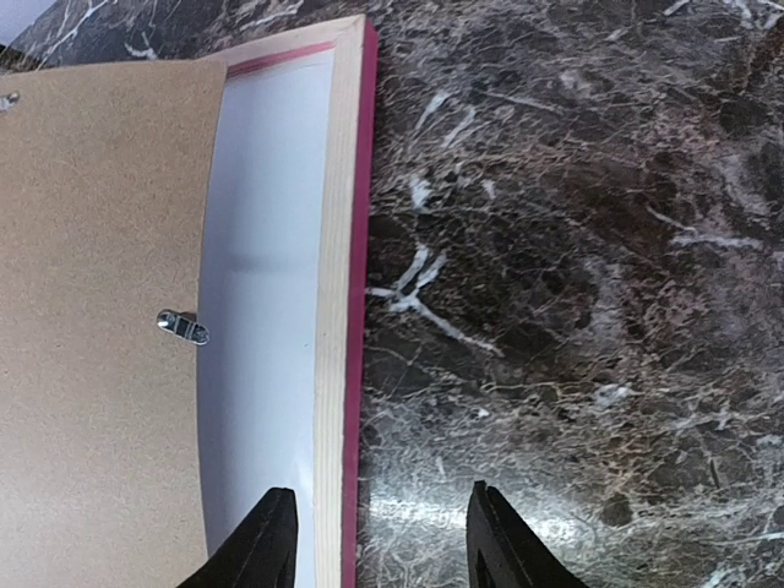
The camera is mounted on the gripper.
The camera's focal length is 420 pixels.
> How much should the hand move up or down, in its own frame, to line up with the brown board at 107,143? Reply in plain English.
In tool coordinates, the vertical delta from the gripper's pointing axis to the brown board is 3.3 in up.
> Relative to the TCP, is the brown board off to the right? (Y/N)
N
> What is the depth value of the brown board? Reply in plain English.
Looking through the camera, the brown board is about 5.6 in away.
> If I want the jaws centered on the small metal clip at 180,324 vertically in the wrist view, how far up or down do I go? Reply in plain English.
To line the gripper up with the small metal clip at 180,324 in its own frame, it must move 0.4 in up.
> The small metal clip at 180,324, left or right of the fingertips, and how much? Reply in plain English.
The horizontal offset in the image from the tool tip to the small metal clip at 180,324 is 3.1 in to the left.
